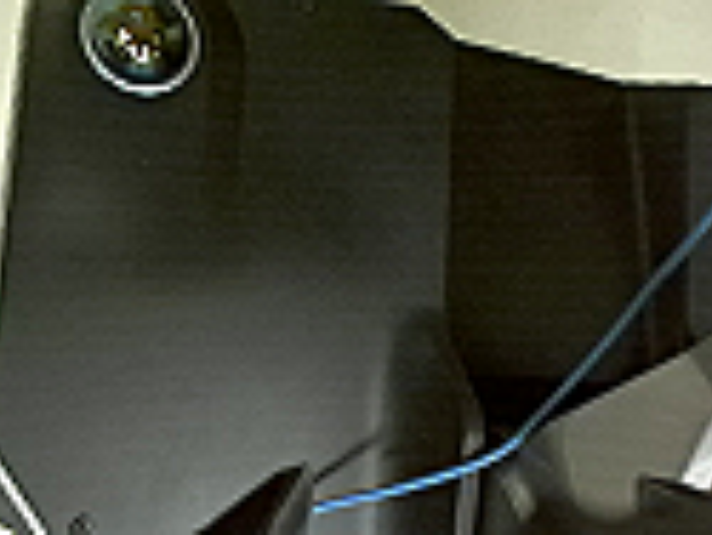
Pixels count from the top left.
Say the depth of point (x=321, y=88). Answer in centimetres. 29.4 centimetres.
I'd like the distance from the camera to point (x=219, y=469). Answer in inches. 11.0 inches.
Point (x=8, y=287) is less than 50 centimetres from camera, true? Yes.
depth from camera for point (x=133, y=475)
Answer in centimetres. 27.0 centimetres.
